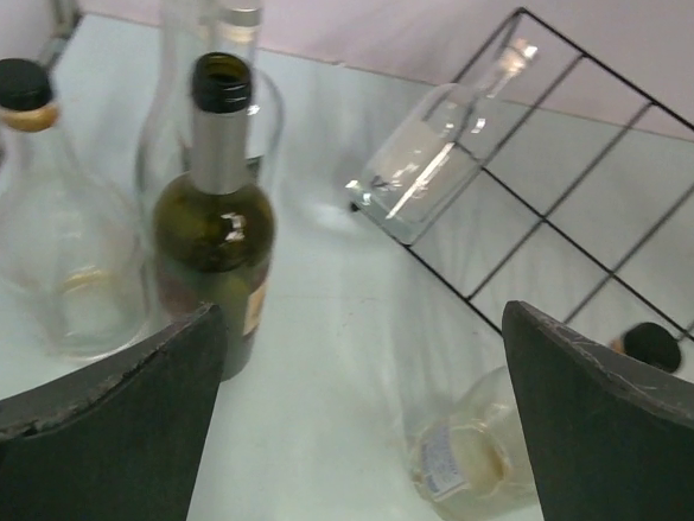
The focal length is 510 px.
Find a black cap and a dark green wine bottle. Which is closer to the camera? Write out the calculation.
Black cap: pixel (17, 80), depth: about 23.6 cm
Dark green wine bottle: pixel (215, 228), depth: about 28.0 cm
Depths: 23.6 < 28.0
Closer: black cap
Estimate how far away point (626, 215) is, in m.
0.724
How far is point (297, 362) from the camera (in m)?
0.464
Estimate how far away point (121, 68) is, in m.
0.626
